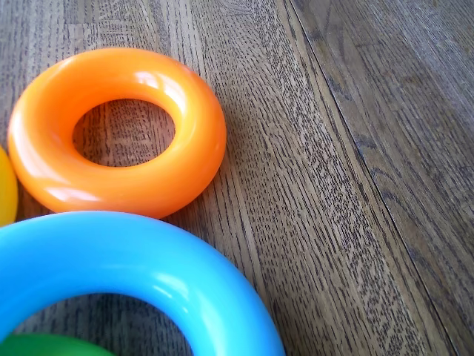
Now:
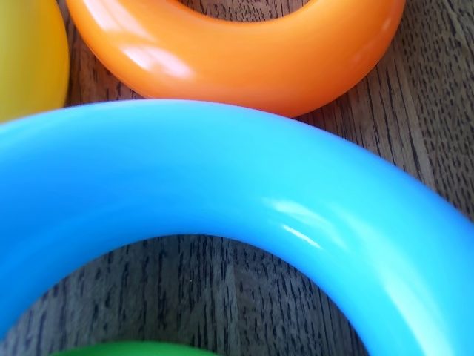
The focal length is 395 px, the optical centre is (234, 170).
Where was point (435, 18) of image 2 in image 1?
[255, 140]
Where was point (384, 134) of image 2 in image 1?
[224, 215]
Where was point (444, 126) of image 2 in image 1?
[260, 206]
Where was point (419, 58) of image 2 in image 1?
[245, 166]
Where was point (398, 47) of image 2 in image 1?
[232, 160]
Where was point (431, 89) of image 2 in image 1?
[252, 184]
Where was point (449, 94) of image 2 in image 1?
[263, 186]
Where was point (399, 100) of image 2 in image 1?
[232, 194]
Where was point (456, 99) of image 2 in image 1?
[268, 189]
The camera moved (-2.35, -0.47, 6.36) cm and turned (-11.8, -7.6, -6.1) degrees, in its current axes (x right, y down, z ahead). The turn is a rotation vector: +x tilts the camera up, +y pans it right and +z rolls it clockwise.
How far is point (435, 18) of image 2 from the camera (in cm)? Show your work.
Same point in image 1: (255, 140)
Lens distortion: small
With the camera's turn undone = (255, 140) rotated by (11.8, 7.6, 6.1) degrees = (318, 60)
Disparity in x = 318 − 435 = -117 px
Pixels from centre = 318 − 234 = 84 px
Depth = (focal length × move right − pixels from centre × move ahead) / disparity = (395 × (-2.35) − 84 × 6.36) / (-117) = (-928.25 − 534.24) / (-117) = -1462.49 / (-117) = 12.5 cm
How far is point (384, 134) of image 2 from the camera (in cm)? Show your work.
Same point in image 1: (224, 215)
Lens distortion: small
With the camera's turn undone = (224, 215) rotated by (11.8, 7.6, 6.1) degrees = (276, 135)
Disparity in x = 276 − 384 = -108 px
Pixels from centre = 276 − 234 = 42 px
Depth = (focal length × move right − pixels from centre × move ahead) / disparity = (395 × (-2.35) − 42 × 6.36) / (-108) = (-928.25 − 267.12) / (-108) = -1195.37 / (-108) = 11.1 cm
